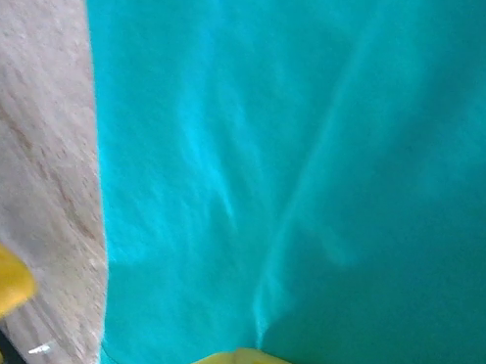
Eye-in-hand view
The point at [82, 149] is 0 inches above the table.
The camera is 3 inches above the table.
